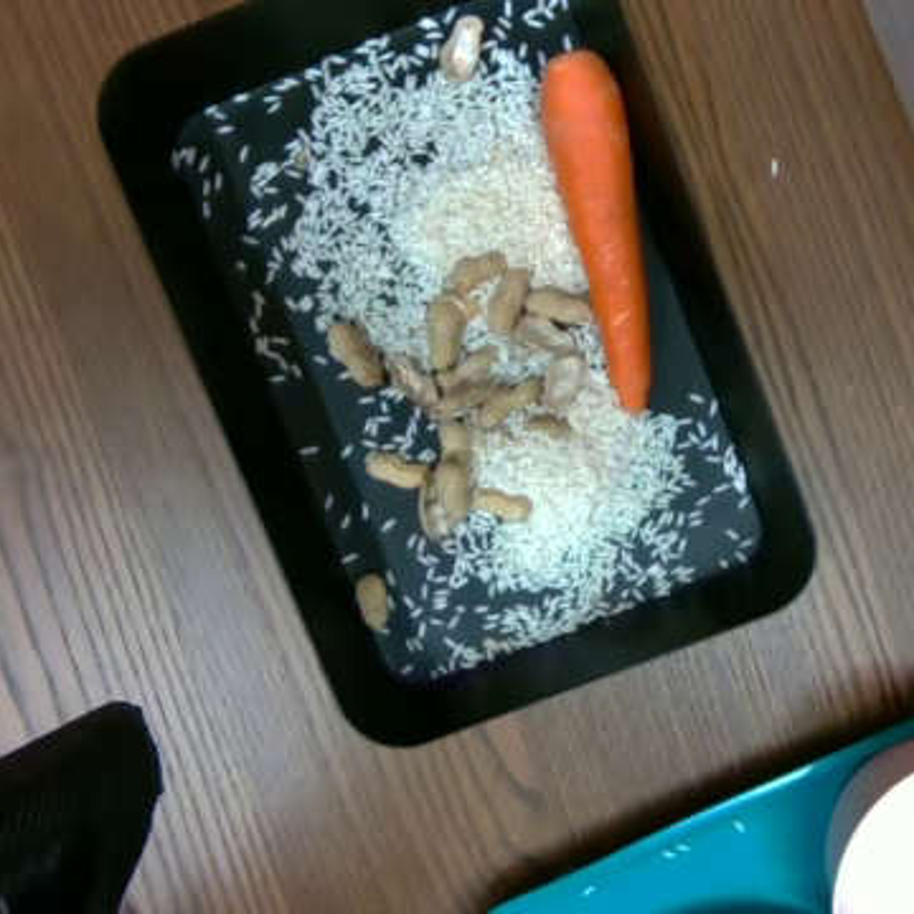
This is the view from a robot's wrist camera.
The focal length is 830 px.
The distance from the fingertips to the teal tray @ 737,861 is 29.8 cm.
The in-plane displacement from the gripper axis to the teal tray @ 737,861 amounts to 7.9 cm to the right and 23.4 cm down.
